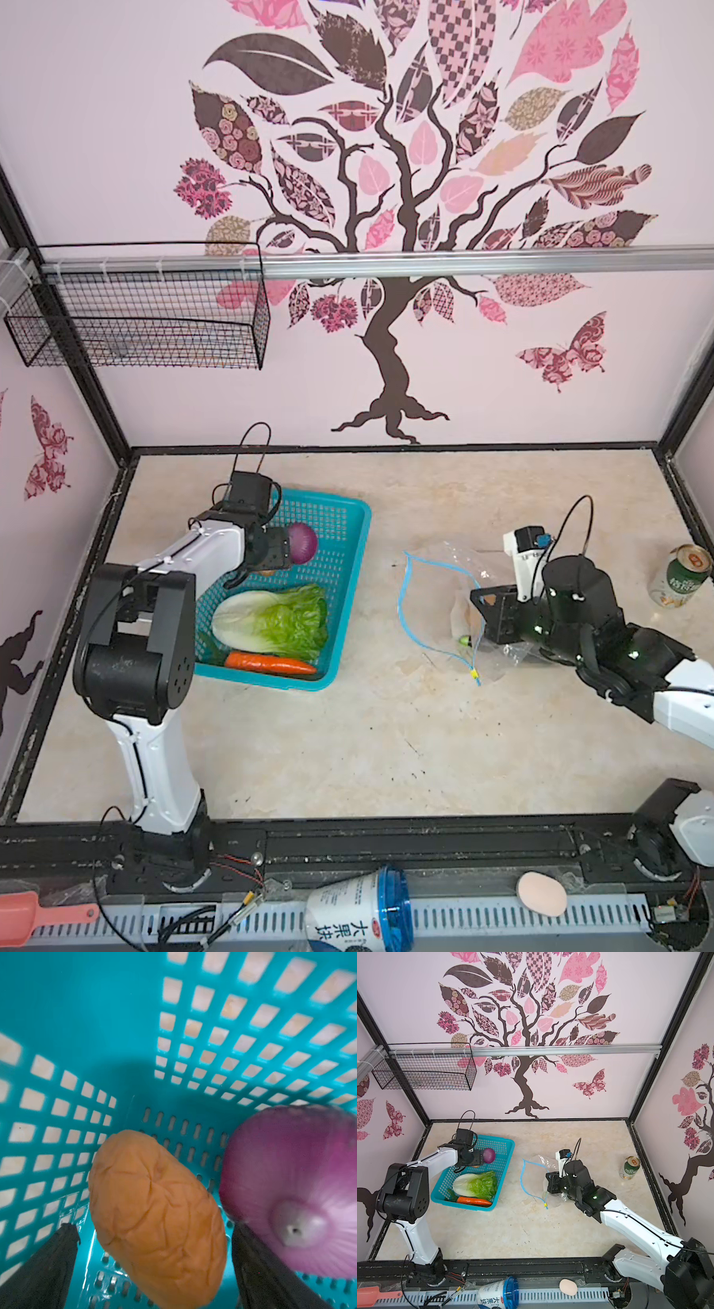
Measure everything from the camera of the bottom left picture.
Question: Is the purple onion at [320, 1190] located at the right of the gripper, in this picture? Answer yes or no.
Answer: yes

